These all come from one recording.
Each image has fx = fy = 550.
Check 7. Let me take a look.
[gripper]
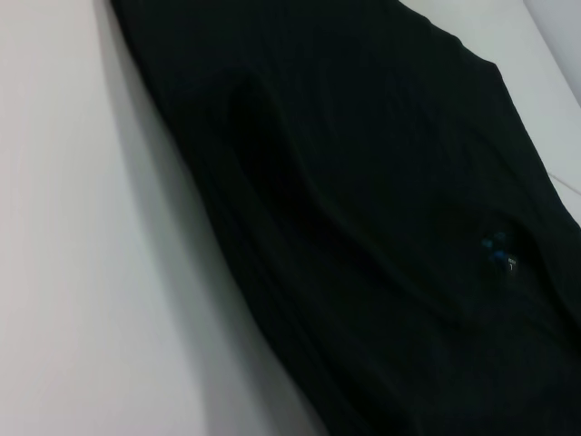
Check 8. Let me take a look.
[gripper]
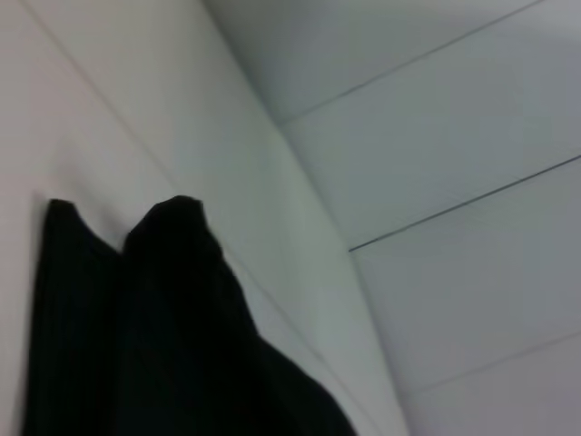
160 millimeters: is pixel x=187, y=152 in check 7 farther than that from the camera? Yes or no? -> yes
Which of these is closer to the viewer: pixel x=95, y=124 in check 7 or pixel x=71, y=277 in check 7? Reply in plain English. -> Pixel x=71, y=277 in check 7, it seems.
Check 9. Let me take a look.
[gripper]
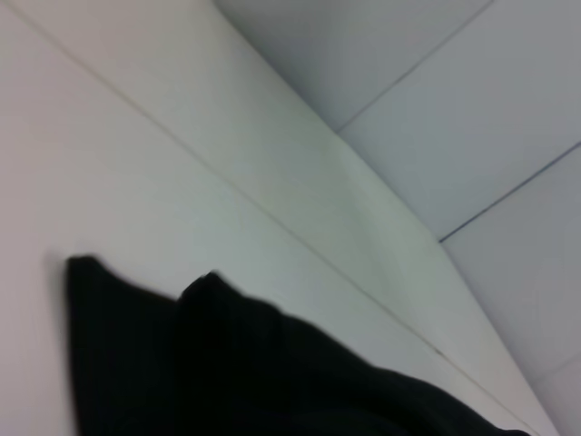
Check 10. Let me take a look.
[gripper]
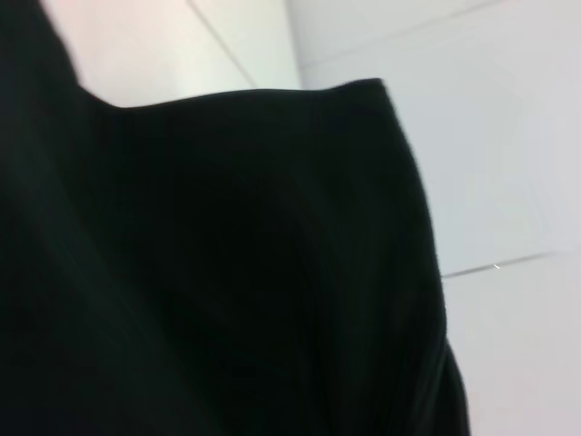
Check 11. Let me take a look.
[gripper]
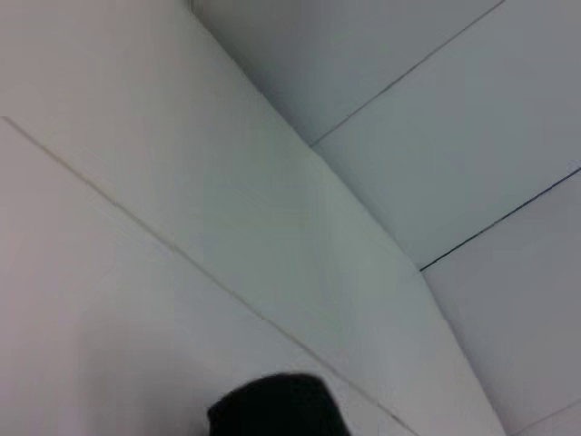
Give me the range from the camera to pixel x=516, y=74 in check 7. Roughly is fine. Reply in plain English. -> Somewhere near 732 millimeters.
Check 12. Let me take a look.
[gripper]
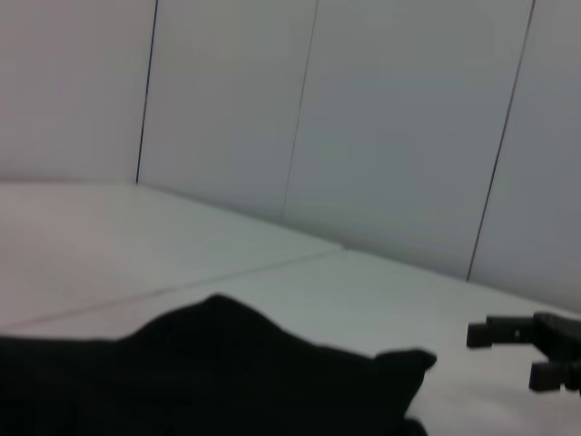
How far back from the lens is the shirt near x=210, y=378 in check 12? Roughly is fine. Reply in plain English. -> It's roughly 439 millimeters from the lens.
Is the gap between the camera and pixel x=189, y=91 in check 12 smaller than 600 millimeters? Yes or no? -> no
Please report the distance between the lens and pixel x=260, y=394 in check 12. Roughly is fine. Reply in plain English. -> Looks like 422 millimeters.
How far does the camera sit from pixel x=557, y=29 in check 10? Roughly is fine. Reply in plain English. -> Estimated at 726 millimeters.
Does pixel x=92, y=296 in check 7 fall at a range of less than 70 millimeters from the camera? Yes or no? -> no
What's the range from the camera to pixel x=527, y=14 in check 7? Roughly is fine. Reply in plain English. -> The depth is 1025 millimeters.
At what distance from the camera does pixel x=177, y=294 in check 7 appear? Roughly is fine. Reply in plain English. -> That's 200 millimeters.
